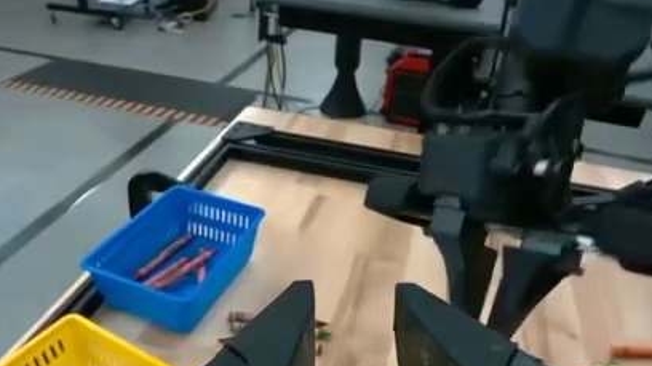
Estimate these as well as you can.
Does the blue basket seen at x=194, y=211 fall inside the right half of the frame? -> no
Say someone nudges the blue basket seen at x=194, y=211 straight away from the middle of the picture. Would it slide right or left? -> left
